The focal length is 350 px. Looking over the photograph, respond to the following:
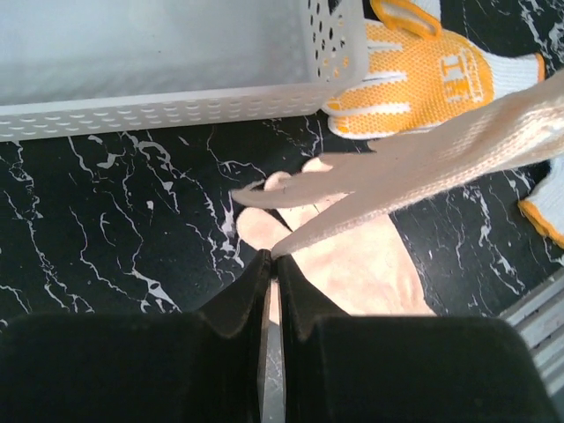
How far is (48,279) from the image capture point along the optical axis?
0.875 feet

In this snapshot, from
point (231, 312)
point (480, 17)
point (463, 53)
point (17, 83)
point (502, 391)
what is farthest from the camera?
point (480, 17)

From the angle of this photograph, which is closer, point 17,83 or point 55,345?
point 55,345

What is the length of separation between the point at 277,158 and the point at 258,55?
0.298 ft

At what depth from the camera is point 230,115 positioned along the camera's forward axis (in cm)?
27.3

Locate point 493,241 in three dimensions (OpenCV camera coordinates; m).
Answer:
(0.213, 0.027, 0.334)

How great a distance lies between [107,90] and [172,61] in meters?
0.06

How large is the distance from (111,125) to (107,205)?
6.4cm

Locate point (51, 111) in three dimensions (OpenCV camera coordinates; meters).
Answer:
(-0.128, -0.059, 0.195)

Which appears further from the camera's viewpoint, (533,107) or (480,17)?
(480,17)

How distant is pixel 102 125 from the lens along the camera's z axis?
25.3 centimetres

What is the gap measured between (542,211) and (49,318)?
0.41 metres

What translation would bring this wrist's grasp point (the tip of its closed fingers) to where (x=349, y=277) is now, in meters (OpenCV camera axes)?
(0.065, 0.036, 0.151)

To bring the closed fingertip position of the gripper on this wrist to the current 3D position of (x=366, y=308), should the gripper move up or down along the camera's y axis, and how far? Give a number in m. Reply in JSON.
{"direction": "down", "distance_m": 0.063}

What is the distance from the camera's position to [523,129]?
0.08 m

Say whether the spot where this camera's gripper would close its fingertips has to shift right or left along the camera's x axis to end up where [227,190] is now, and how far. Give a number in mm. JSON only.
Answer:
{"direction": "left", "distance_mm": 39}

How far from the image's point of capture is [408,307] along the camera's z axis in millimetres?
309

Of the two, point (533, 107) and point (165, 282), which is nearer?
point (533, 107)

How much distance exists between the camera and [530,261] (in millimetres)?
340

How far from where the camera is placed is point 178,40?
287 mm

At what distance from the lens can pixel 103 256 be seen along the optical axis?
10.79 inches

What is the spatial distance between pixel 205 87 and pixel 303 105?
85 millimetres

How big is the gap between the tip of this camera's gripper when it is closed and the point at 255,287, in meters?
0.05

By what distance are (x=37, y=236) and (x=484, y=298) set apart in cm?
39.8

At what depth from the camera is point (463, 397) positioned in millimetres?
29

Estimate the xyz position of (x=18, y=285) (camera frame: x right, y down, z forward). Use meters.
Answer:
(-0.198, 0.054, 0.263)

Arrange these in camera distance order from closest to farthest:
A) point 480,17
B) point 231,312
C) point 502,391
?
point 502,391 < point 231,312 < point 480,17
